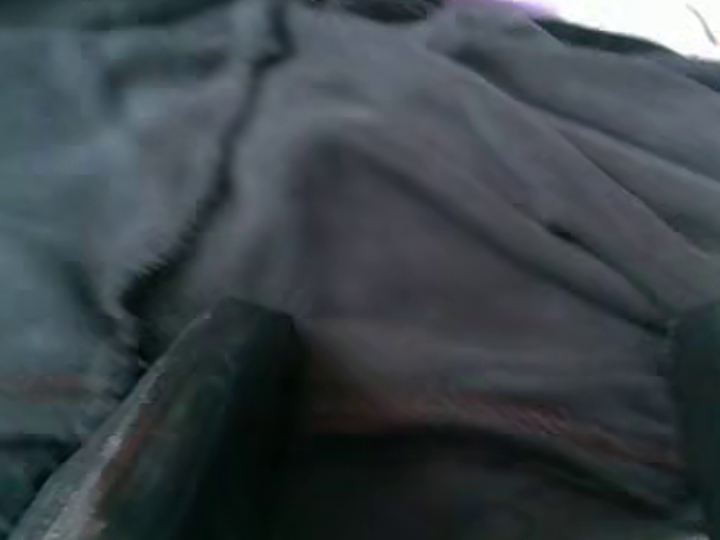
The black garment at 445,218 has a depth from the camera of 116 mm.
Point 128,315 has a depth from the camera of 103 mm.
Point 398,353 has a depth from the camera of 103 mm.
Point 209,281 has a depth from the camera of 107 mm.
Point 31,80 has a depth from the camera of 133 mm.
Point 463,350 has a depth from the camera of 104 mm.
